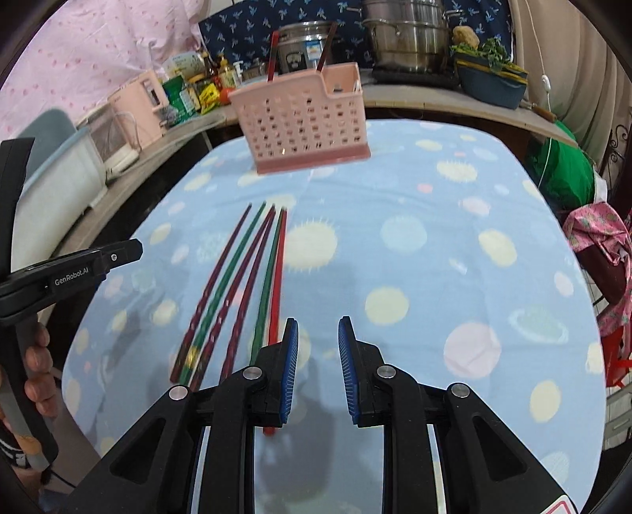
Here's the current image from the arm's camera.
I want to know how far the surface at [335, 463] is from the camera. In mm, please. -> 122 mm
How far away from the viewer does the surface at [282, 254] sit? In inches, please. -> 9.7 in
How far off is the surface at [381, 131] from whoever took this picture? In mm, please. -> 400 mm
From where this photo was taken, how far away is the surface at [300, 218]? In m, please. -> 0.275 m
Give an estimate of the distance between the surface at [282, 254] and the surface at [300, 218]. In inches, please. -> 2.1 in
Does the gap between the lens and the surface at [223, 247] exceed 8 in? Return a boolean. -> True
